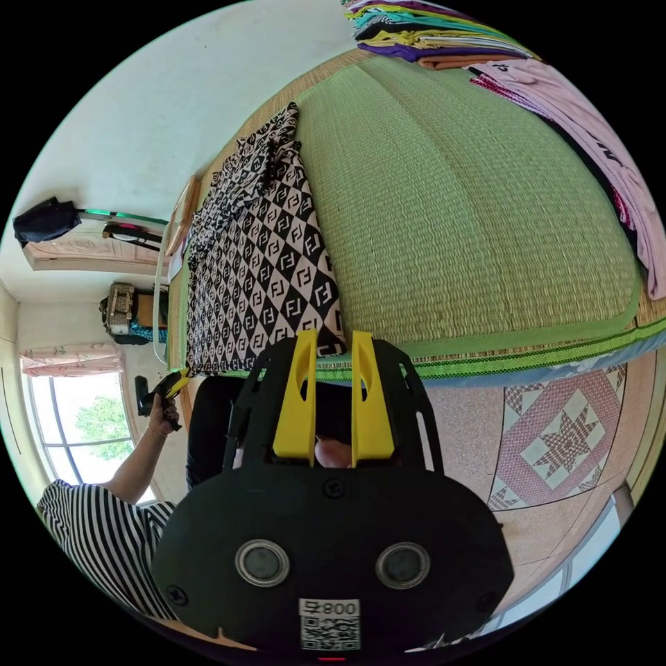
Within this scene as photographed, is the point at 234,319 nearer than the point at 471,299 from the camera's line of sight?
No

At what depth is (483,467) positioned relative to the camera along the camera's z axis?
64.0 centimetres

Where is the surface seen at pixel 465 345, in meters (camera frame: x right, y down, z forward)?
(0.116, 0.006, 0.154)

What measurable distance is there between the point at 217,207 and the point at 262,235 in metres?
0.34

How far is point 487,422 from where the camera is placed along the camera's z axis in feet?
2.13

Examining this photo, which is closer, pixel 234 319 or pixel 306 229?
pixel 306 229

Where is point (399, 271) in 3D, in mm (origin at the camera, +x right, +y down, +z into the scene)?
(67, -73, 195)

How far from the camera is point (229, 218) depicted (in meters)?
0.40

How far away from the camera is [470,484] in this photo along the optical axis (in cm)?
66.4

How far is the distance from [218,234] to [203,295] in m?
0.18

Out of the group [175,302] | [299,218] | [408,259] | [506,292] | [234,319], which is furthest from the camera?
[175,302]

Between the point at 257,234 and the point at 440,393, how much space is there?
2.821 ft

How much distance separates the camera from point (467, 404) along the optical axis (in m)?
0.70

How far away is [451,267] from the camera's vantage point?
0.525 ft

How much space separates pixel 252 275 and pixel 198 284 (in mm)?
364

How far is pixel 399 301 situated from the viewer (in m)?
0.20

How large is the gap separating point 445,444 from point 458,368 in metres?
0.85

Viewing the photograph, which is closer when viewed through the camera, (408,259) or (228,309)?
(408,259)

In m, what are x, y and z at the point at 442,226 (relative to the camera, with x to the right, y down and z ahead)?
(0.108, -0.114, 0.160)

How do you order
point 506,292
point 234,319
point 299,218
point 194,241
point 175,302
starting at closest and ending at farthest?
point 506,292, point 299,218, point 234,319, point 194,241, point 175,302

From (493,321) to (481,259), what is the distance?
5.8 centimetres

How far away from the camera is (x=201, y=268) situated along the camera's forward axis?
0.51 m

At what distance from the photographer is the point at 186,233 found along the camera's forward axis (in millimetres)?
817
